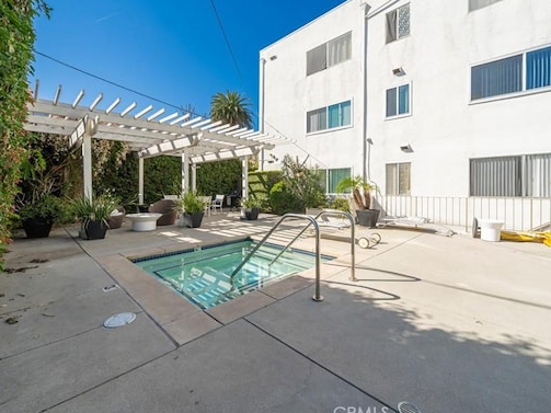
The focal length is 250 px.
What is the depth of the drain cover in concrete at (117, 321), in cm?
268.2
